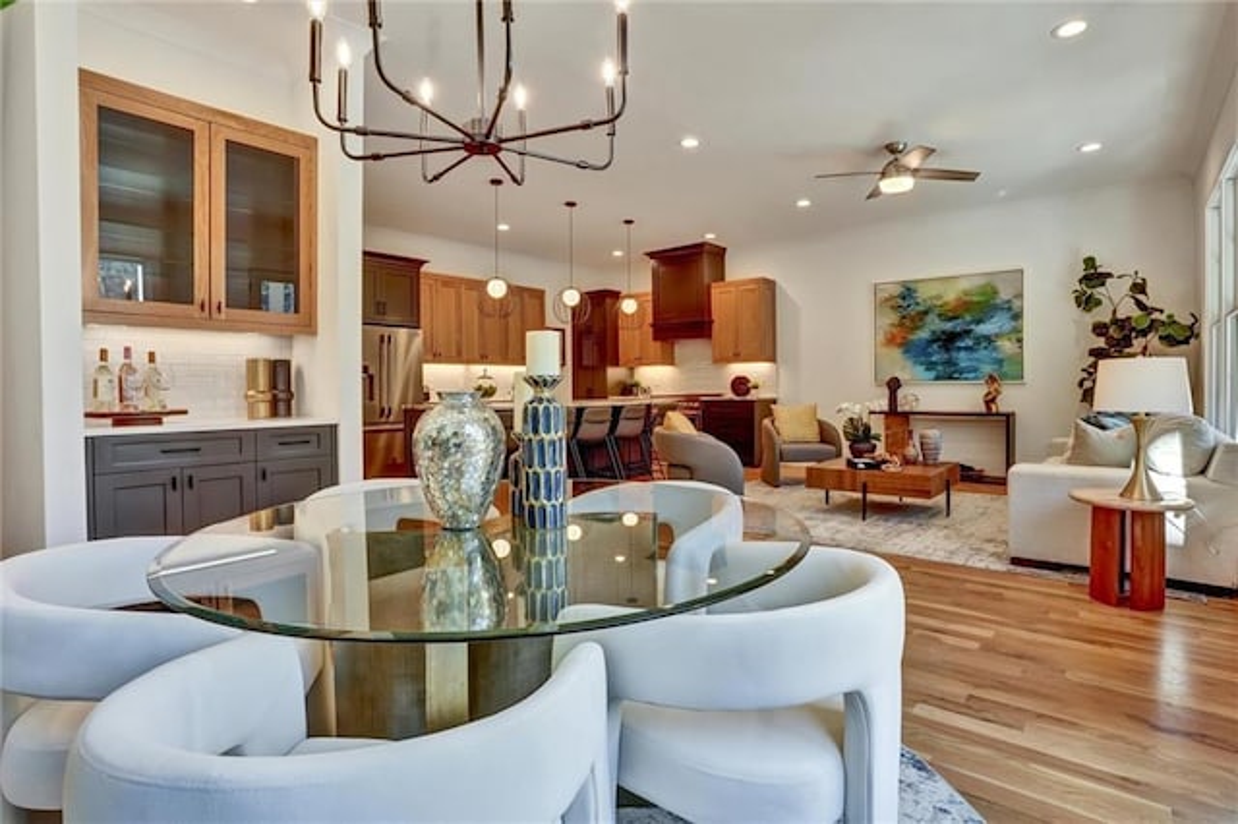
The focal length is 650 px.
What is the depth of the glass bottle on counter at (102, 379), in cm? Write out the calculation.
Edges: (104, 347), (103, 412)
True size ≈ 30.3 cm
Size in the image = √((104 - 103)² + (412 - 347)²) = 65 px
Depth = focal length · true size / size in the image = 650 · 30.3 / 65 = 303.0 cm
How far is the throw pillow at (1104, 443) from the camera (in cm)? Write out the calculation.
Edges: (1068, 443), (1134, 443)
True size ≈ 37.4 cm
Size in the image = 1134 - 1068 = 66 px
Depth = focal length · true size / size in the image = 650 · 37.4 / 66 = 368.3 cm
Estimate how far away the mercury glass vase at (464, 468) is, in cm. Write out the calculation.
Edges: (458, 391), (458, 529)
True size ≈ 35.7 cm
Size in the image = 529 - 391 = 138 px
Depth = focal length · true size / size in the image = 650 · 35.7 / 138 = 168.2 cm
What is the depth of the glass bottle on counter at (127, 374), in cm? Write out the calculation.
Edges: (127, 345), (130, 411)
True size ≈ 31.3 cm
Size in the image = √((130 - 127)² + (411 - 345)²) = 66 px
Depth = focal length · true size / size in the image = 650 · 31.3 / 66 = 308.3 cm
